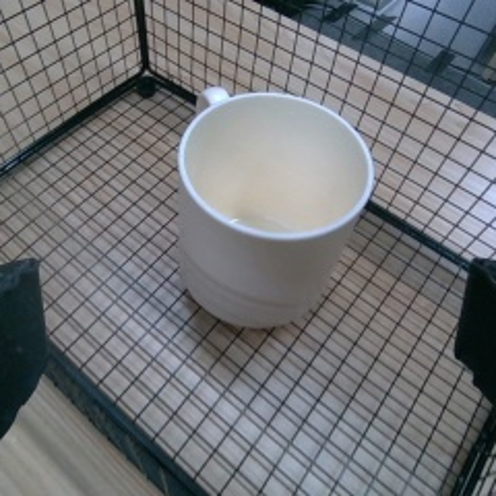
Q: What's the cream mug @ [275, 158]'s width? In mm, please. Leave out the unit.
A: 68
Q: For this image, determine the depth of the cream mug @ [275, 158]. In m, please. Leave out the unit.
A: 0.238
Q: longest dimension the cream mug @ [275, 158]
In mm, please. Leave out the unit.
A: 112
